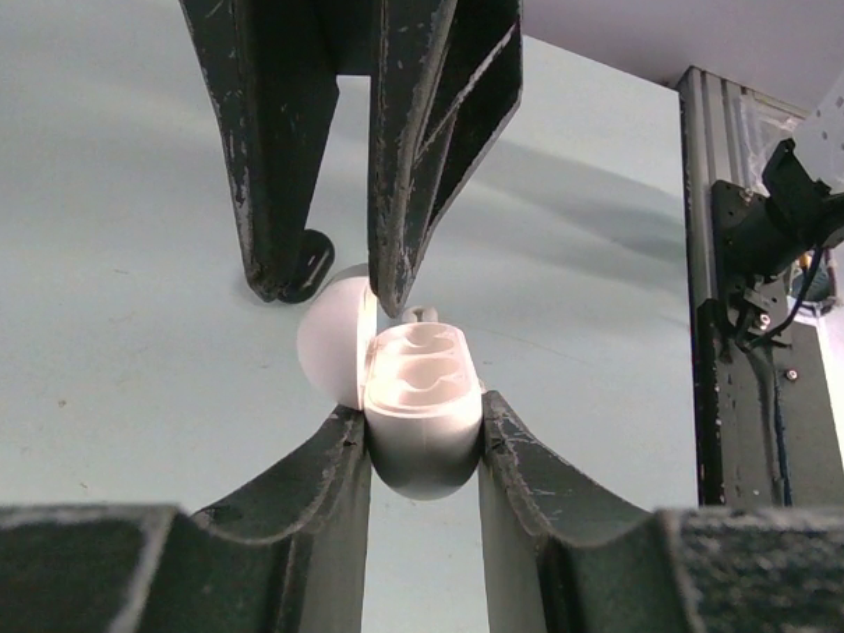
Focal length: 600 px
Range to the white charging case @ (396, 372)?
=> About 12 cm.
